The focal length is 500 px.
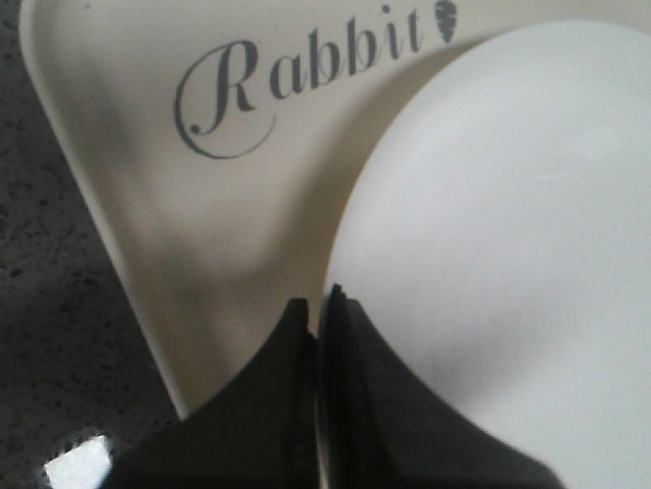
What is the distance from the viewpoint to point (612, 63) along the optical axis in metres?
0.176

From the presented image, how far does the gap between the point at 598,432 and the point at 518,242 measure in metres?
0.073

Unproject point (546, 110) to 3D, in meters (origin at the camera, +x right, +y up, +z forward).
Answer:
(0.076, 0.038, 0.174)

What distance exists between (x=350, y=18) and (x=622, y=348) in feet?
0.491

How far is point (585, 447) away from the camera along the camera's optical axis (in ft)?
0.574

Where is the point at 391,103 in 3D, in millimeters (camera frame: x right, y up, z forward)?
(20, 37, 157)

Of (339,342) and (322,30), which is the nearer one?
(339,342)

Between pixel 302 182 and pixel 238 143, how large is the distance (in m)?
0.022

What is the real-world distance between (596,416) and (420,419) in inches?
5.52

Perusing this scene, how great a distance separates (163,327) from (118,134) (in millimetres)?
54

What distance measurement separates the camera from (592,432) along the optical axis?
0.176 meters

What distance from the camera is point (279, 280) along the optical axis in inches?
5.63

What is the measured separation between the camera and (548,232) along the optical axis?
176mm

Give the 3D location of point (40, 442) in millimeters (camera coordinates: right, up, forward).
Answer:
(-72, -56, 127)

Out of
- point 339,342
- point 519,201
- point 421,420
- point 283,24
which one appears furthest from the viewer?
point 519,201

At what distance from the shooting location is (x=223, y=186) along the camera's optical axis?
143 millimetres

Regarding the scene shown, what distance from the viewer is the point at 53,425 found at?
128 mm

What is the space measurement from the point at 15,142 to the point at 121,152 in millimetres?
27

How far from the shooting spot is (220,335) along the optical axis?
13.8 cm

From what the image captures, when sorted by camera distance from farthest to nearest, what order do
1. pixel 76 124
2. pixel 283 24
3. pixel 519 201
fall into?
pixel 519 201
pixel 283 24
pixel 76 124

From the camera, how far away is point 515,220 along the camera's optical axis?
0.172m

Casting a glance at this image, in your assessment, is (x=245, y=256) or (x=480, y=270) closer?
(x=245, y=256)

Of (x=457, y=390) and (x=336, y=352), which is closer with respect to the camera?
(x=336, y=352)
